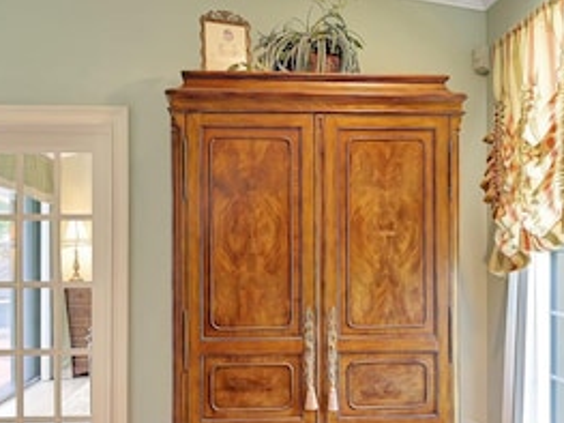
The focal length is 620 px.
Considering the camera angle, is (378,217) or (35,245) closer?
(378,217)

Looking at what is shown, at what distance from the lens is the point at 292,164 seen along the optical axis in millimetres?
2367

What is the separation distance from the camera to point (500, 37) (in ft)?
9.85

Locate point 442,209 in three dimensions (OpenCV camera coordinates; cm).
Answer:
(62, 0, 241)

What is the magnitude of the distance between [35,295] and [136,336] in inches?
21.8

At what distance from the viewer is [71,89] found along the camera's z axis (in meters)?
3.07

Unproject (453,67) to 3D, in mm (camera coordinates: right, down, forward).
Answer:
(868, -719, 3210)

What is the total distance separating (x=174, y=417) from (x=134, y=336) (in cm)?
77

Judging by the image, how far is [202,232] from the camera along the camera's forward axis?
2337 mm

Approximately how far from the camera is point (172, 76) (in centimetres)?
309

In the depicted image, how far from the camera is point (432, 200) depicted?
2411mm

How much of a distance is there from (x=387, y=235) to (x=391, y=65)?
114cm

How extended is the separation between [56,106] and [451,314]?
81.2 inches

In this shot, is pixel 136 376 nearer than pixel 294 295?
No

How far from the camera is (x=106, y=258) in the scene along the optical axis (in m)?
3.04

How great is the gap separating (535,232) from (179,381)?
1.48 m

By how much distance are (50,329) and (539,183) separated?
91.8 inches

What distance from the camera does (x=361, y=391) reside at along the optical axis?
237cm

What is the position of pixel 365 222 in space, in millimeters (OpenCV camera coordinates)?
(320, 46, 2387)

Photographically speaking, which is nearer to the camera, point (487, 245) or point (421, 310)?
point (421, 310)

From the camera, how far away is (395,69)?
3.18 meters
